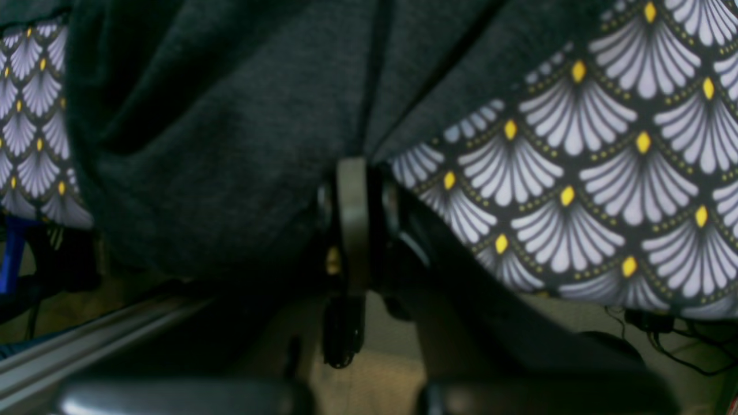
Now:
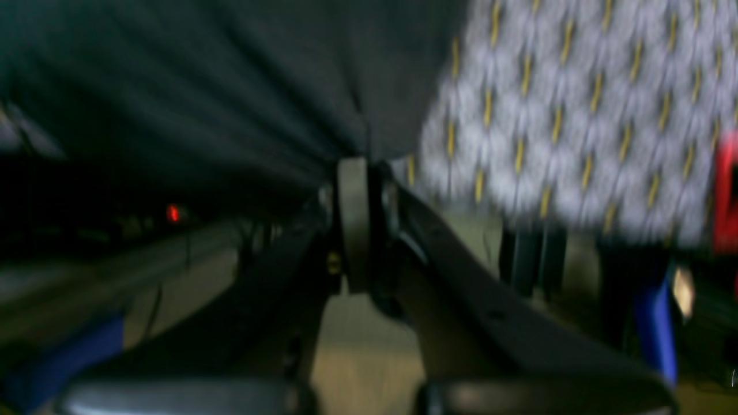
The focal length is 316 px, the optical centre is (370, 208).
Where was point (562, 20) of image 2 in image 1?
out of view
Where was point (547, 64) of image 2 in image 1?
out of view
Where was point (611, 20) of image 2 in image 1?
out of view
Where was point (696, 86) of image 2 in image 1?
out of view
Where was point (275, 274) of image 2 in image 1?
on the gripper
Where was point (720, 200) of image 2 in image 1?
out of view
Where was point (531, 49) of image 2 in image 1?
out of view
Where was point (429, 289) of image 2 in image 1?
on the gripper
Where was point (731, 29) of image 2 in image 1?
out of view
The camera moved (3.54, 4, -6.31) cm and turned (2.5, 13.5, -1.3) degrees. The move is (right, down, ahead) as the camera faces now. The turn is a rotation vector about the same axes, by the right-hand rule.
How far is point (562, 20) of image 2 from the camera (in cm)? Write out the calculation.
In image 1: out of view, so can't triangulate
Depth ~ 17.0 cm
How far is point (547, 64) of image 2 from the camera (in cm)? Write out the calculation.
In image 1: out of view, so can't triangulate
Depth ~ 17.3 cm
